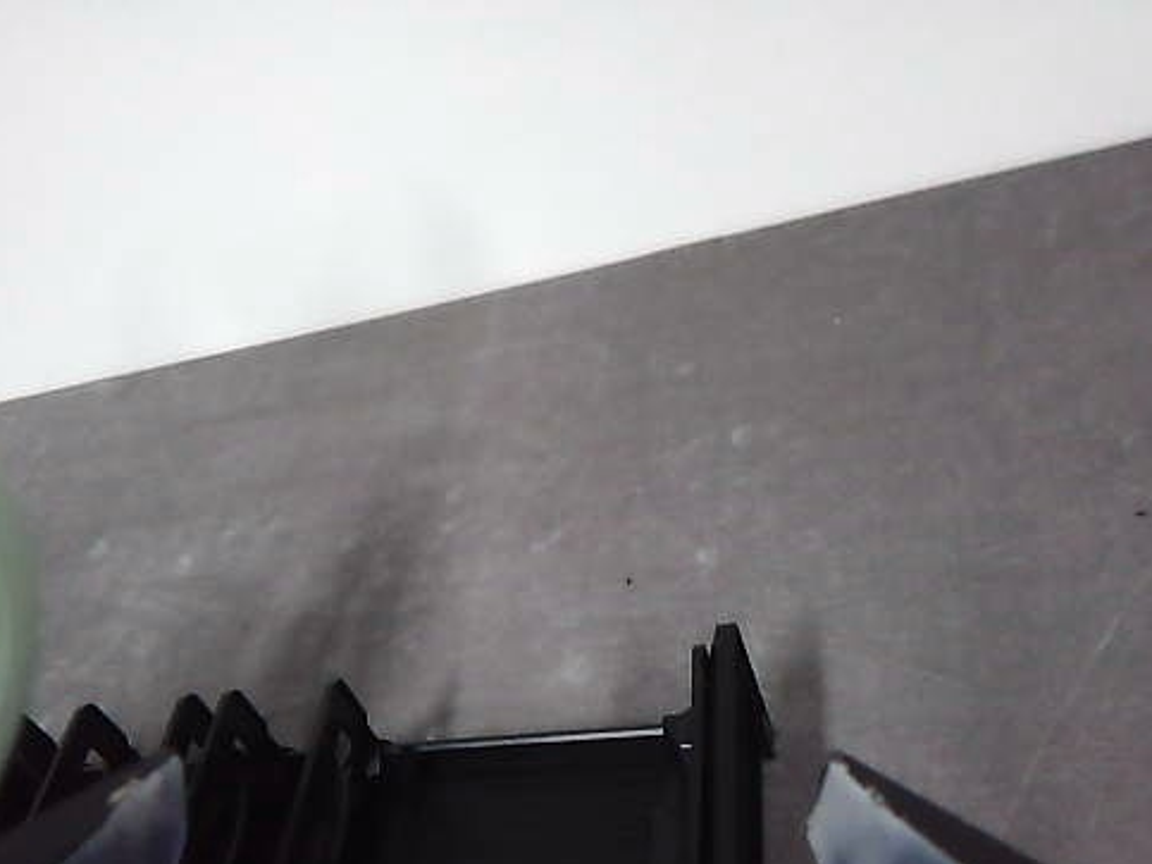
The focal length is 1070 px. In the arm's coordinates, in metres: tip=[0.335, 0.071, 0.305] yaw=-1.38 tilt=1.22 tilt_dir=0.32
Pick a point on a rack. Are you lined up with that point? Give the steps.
Rack: at (509, 862)
Where the gripper would land if lowered vertically: below the picture
Gap right in the picture ≈ -0.083 m
Gap up in the picture ≈ 0.169 m
Picture right, in the arm's axes = (cos(yaw), sin(yaw)) = (cos(-1.38), sin(-1.38)) = (0.190, -0.982)
Picture up, in the arm's axes = (-sin(yaw), cos(yaw)) = (0.982, 0.190)
Move = gap right * picture right + gap up * picture up = -0.083 * (0.190, -0.982) + 0.169 * (0.982, 0.190) = (0.150, 0.114) m
New position = tip + move = (0.335, 0.071) + (0.150, 0.114) = (0.485, 0.185) m
Length of the move = sqrt(0.150^2 + 0.114^2) = 0.188 m
Lined up (within 0.02 m)? 0.188 >= 0.02, so no
